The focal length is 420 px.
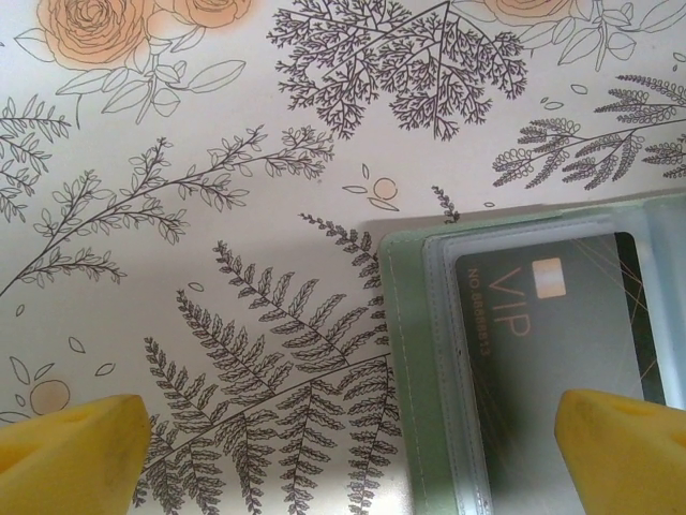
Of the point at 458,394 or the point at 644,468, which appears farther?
the point at 458,394

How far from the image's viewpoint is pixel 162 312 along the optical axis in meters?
0.133

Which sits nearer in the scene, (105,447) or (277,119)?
(105,447)

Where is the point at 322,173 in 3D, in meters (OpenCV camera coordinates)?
(-0.008, -0.027, 0.135)

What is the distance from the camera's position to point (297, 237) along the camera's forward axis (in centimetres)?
13.4

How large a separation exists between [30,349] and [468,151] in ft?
0.509

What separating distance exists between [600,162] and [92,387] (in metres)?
0.178

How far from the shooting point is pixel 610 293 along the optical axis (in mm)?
120

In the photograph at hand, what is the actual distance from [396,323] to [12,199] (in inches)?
5.21

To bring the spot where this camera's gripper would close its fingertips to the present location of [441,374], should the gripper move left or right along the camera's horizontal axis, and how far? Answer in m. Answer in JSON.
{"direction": "right", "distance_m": 0.026}

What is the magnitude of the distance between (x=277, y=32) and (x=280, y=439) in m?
0.133

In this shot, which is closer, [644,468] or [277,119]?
[644,468]

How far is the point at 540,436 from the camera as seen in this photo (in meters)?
0.118

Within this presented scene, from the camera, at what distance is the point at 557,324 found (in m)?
0.120

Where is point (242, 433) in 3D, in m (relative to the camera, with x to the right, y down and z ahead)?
(-0.032, 0.055, 0.129)

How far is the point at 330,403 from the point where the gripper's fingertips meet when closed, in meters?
0.038

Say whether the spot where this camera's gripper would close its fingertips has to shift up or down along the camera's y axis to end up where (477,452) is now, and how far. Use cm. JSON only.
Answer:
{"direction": "down", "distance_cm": 2.1}

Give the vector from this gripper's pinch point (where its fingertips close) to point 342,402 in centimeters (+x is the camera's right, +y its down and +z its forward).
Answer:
(-0.3, 1.1, 3.6)

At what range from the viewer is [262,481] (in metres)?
0.128

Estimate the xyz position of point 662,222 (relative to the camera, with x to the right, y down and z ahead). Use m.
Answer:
(0.097, -0.011, 0.126)

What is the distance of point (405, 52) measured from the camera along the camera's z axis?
138 millimetres

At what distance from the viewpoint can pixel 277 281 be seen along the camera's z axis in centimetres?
13.3

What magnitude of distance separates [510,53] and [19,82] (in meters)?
0.166

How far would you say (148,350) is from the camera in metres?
0.132

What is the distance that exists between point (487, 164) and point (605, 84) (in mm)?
48
